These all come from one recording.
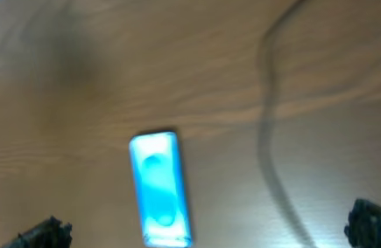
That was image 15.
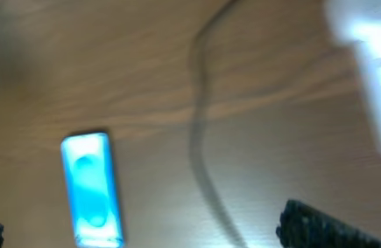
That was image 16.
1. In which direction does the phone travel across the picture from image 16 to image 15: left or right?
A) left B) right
B
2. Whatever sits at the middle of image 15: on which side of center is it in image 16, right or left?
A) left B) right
A
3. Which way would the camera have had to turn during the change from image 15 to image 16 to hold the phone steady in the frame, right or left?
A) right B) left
B
